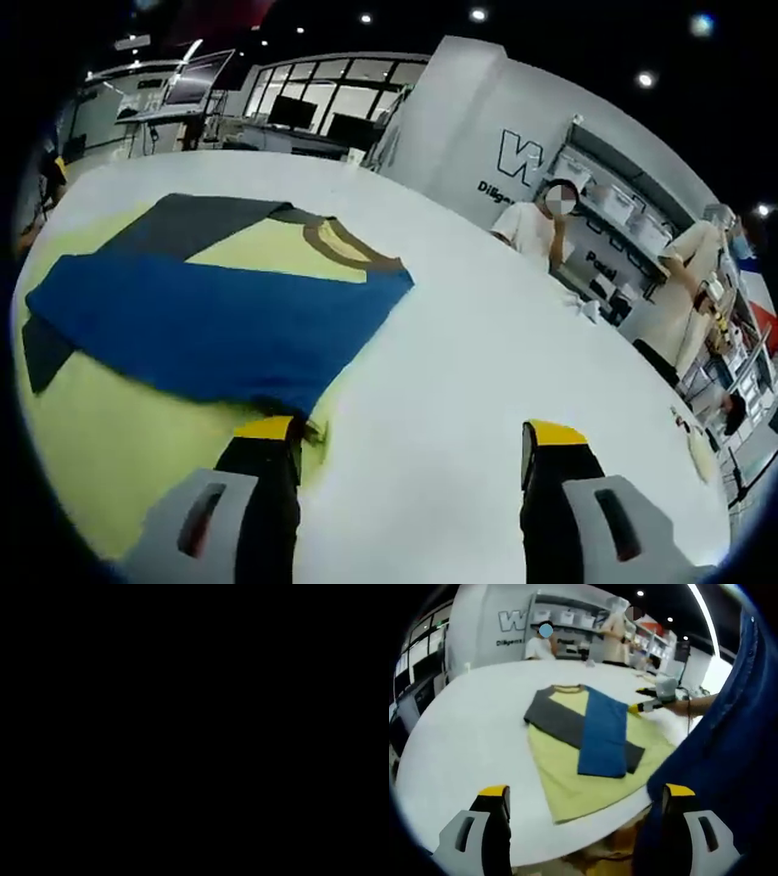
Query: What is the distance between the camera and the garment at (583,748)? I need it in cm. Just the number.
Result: 25.7
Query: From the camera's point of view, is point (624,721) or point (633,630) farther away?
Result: point (633,630)
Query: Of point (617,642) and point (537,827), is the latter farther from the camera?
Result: No
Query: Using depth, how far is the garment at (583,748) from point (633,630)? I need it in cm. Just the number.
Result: 169.3
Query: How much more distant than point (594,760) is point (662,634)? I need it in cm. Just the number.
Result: 280.0
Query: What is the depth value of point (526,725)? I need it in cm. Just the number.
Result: 28.4
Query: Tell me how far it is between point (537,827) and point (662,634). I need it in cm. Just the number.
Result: 532.7
